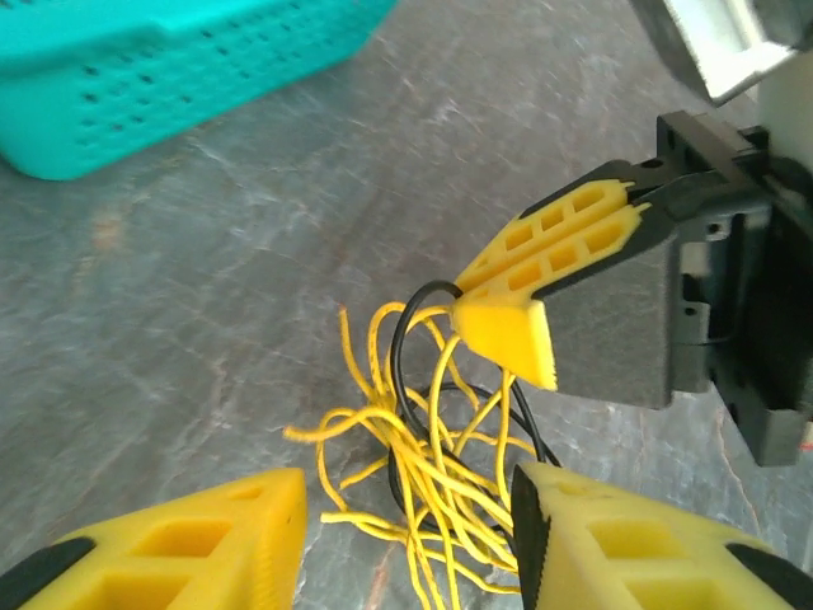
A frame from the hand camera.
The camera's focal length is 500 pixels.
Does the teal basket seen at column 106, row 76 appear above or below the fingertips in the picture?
Above.

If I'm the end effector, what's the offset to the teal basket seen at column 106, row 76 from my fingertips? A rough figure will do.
Left by 94 mm / up by 69 mm / forward by 99 mm.

